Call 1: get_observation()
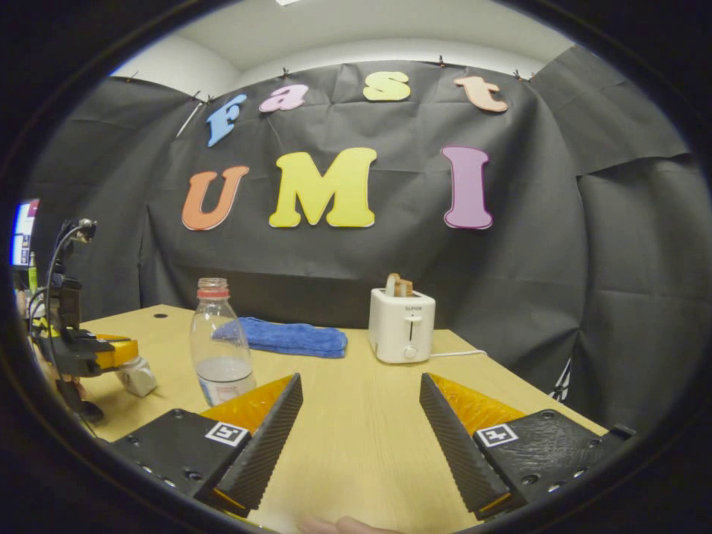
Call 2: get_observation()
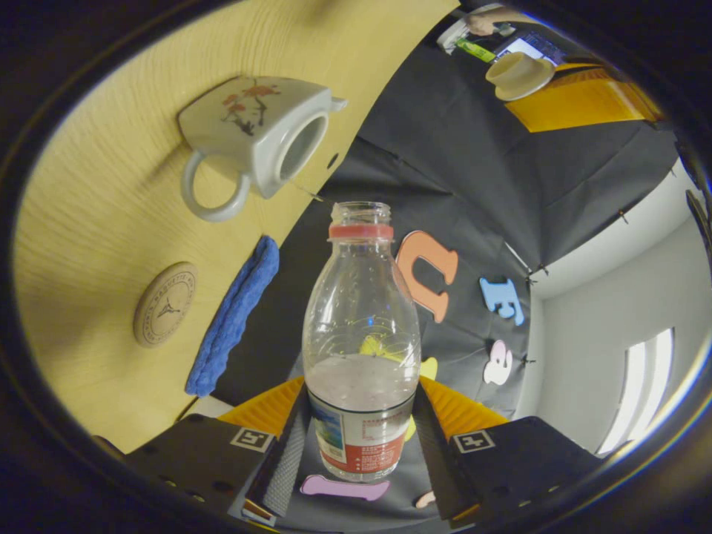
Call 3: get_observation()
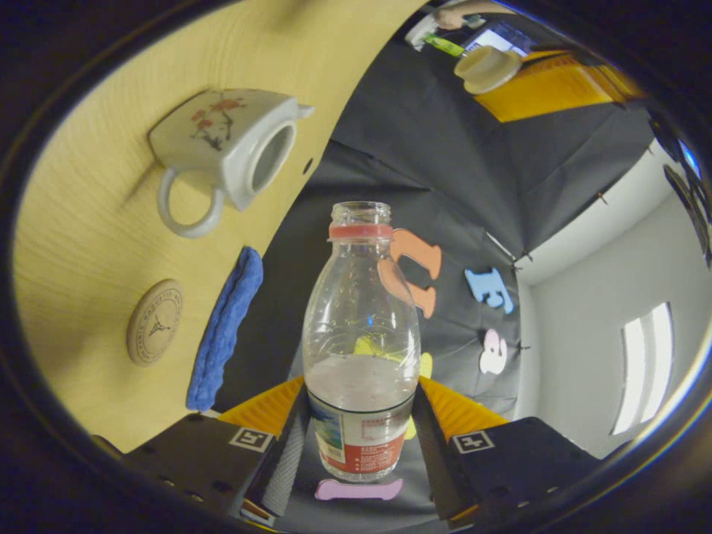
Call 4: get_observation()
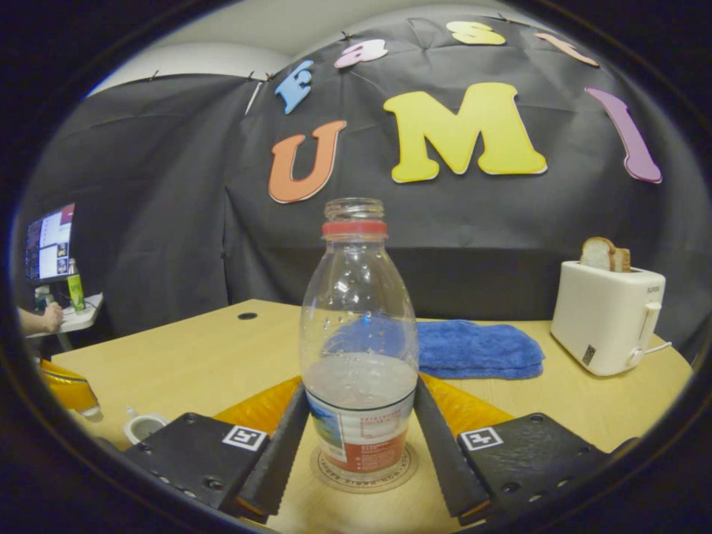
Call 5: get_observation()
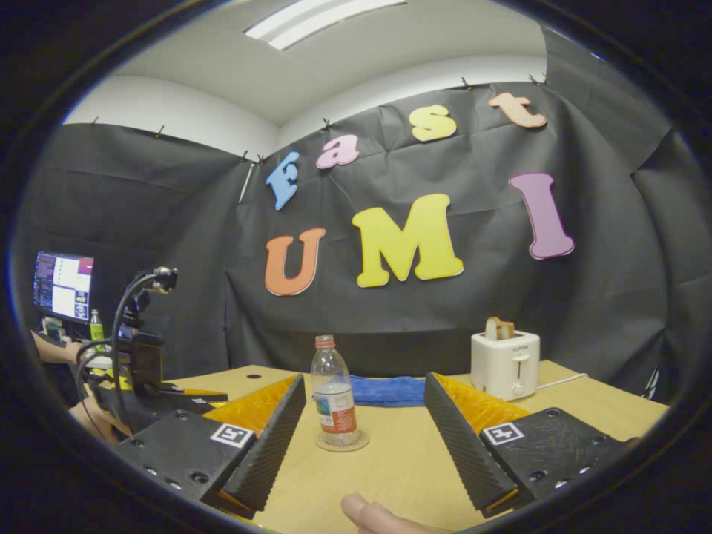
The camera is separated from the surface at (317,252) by 0.922 m.
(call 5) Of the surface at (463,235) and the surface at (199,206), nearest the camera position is the surface at (463,235).
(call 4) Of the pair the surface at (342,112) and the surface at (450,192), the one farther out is the surface at (342,112).
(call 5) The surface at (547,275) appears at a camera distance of 0.541 m.
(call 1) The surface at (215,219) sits 0.771 m from the camera.
